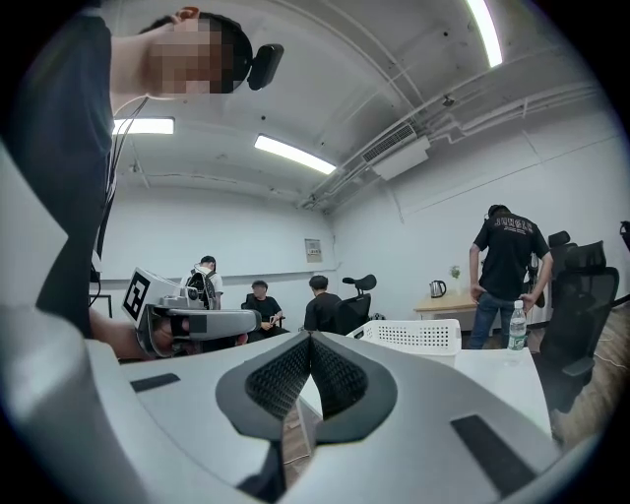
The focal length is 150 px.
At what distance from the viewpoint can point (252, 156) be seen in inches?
83.34

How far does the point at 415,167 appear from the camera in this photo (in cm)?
220.0

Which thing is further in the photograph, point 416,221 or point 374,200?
point 374,200

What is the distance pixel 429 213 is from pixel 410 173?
85.7cm

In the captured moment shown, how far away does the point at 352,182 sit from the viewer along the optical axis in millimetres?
3255

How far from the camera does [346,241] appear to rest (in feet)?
11.995

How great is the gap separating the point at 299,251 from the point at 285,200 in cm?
126.2

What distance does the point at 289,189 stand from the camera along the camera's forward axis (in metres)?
2.919

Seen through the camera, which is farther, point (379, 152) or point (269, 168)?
point (269, 168)

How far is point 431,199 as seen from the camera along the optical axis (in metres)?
2.061

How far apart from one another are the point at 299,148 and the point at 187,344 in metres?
2.218

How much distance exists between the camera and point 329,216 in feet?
13.618

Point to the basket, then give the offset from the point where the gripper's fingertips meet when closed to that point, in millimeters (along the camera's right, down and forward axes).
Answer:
(419, 338), offset (414, 244, 345)

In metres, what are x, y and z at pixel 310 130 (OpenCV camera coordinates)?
(-0.020, -2.003, 1.893)

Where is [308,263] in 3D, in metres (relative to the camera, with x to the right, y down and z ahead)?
(-0.076, 0.095, 3.405)

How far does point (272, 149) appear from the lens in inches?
63.31

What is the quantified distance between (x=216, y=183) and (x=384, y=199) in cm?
331.1

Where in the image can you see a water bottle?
(515,324)
